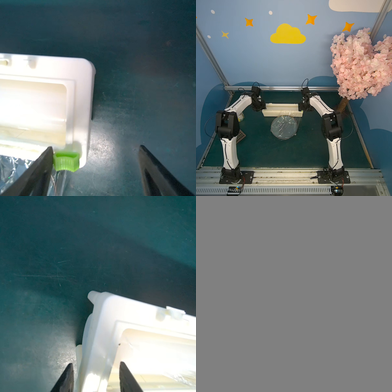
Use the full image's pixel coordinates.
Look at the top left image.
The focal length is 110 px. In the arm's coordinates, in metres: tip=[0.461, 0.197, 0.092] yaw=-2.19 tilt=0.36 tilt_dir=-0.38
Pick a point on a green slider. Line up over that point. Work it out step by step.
Green slider: at (66, 161)
Going straight down, the gripper lands at: (98, 123)
Offset right in the picture ≈ -0.023 m
Offset up in the picture ≈ -0.004 m
Picture right, in the arm's axes = (cos(yaw), sin(yaw)) = (cos(-2.19), sin(-2.19)) = (-0.580, -0.814)
Picture up, in the arm's axes = (-sin(yaw), cos(yaw)) = (0.814, -0.580)
Move = offset right * picture right + offset up * picture up = -0.023 * (-0.580, -0.814) + (-0.004) * (0.814, -0.580) = (0.010, 0.021) m
Target = tip + move = (0.461, 0.197) + (0.010, 0.021) = (0.471, 0.218) m
Length of the move = sqrt(0.010^2 + 0.021^2) = 0.023 m
Lined up before moving (within 0.02 m)? 0.023 >= 0.02, so no
